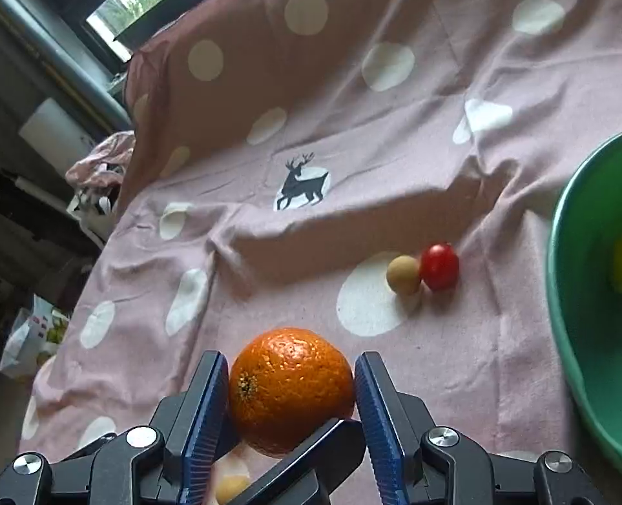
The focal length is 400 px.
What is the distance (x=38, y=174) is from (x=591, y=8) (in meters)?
1.600

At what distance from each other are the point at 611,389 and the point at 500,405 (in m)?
0.065

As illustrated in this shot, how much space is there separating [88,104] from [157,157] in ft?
2.133

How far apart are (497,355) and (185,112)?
60.6 cm

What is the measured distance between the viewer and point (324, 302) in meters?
0.310

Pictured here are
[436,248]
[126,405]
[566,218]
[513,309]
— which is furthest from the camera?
[126,405]

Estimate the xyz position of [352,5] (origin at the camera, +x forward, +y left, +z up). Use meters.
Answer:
(0.459, -0.059, 0.330)

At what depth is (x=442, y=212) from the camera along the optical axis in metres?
0.278

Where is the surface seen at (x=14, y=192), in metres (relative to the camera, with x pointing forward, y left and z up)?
(1.087, 1.018, 0.216)

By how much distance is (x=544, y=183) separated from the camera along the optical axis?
0.726 ft

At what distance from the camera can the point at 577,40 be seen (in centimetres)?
31.3

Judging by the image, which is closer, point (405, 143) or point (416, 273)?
point (416, 273)

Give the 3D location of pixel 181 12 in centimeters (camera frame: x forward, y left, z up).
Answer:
(110.3, 42.1, 80.3)

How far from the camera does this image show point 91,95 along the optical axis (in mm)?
1041

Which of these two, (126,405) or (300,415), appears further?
(126,405)

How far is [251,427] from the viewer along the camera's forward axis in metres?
0.109

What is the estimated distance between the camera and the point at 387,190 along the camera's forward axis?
0.302m

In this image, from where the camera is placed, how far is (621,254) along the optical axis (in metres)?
0.171

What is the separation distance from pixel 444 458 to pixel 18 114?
5.053 ft

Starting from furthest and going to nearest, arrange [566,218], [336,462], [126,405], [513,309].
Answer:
[126,405]
[513,309]
[566,218]
[336,462]

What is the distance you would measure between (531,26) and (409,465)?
460 mm

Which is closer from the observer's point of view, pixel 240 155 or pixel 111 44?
pixel 240 155

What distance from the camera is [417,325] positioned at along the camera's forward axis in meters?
0.255
